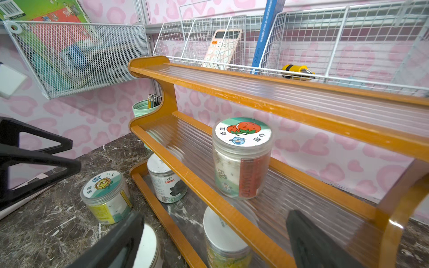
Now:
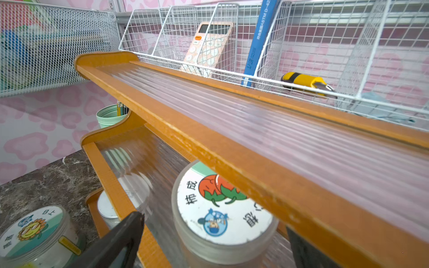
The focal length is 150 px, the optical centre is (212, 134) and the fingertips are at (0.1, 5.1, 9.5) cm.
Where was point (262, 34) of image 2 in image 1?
[264, 37]
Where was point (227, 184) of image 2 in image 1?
[243, 128]
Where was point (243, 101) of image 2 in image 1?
[252, 80]
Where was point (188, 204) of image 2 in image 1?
[222, 135]
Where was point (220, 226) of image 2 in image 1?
[241, 141]
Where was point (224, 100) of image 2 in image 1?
[239, 80]
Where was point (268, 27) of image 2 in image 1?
[268, 32]
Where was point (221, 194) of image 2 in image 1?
[240, 131]
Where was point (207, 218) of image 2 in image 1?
[233, 139]
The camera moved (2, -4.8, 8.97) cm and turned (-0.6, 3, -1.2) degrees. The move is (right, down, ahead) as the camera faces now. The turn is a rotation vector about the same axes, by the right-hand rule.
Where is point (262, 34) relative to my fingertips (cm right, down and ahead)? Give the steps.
In image 1: (264, 37)
Lens distortion: small
Corrected for the turn = (264, 37) rotated by (0.6, -3, 1.2) degrees = (258, 37)
Disparity in x = 258 − 262 = -4 px, too small to triangulate
Estimated depth ≈ 20.0 cm
Right of the camera ≈ 6.6 cm
Down from the camera ≈ -12.5 cm
From the fingertips = (right, down, depth) − fingertips = (6.6, -12.5, 20.0) − (0.1, 5.1, 9.5) = (6.5, -17.6, 10.5) cm
If I closed now, would that point be between the fingertips? no
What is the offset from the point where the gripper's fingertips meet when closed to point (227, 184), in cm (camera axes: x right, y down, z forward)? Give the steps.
In image 1: (243, 128)
Lens distortion: small
Corrected for the turn = (243, 128) rotated by (0.6, -3, 1.2) degrees = (235, 127)
Disparity in y = 127 − 184 = -57 px
Pixels from centre = 127 − 134 = -7 px
Depth = (focal length × move down − pixels from centre × move ahead) ÷ disparity = (150 × (-4.8) − (-7) × 8.97) ÷ (-57) = (-720 − (-62.79)) ÷ (-57) = -657.21 ÷ (-57) = 11.5 cm
Right of the camera ≈ 1.1 cm
Down from the camera ≈ 3.5 cm
From the fingertips = (right, down, depth) − fingertips = (1.1, 3.5, 11.5) − (0.1, 5.1, 9.5) = (1.0, -1.6, 2.0) cm
If I closed now, would that point be between the fingertips? no
